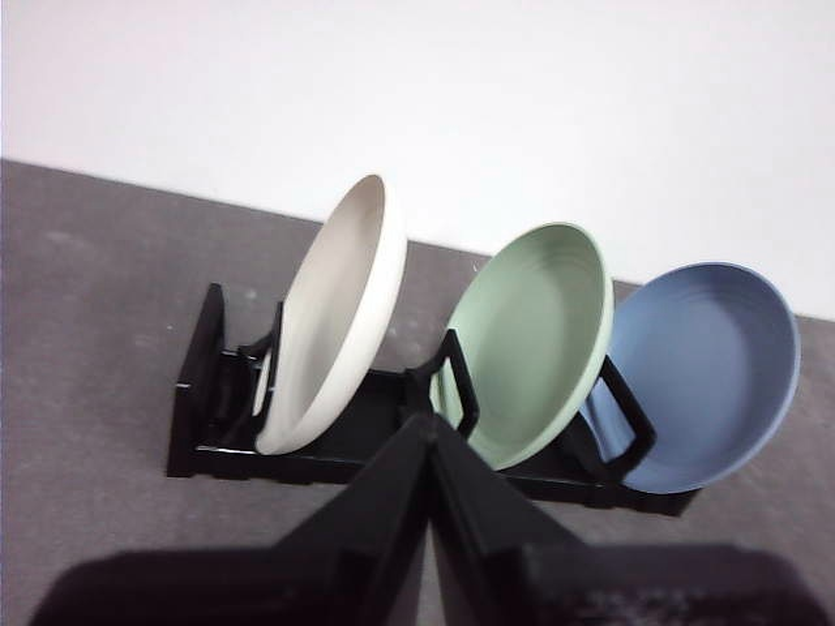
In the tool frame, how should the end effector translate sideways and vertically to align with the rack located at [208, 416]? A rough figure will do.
left 6 in, then down 6 in

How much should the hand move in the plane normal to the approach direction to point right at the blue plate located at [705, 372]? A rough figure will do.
right 9 in, then down 6 in

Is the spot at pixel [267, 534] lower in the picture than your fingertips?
yes

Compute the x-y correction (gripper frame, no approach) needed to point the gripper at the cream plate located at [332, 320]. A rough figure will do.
left 3 in, then down 3 in

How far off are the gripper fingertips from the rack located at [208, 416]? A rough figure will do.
13 in

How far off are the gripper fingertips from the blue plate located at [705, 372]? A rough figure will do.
17 in

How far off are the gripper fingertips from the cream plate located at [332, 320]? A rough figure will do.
12 in

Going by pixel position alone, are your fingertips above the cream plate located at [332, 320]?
no

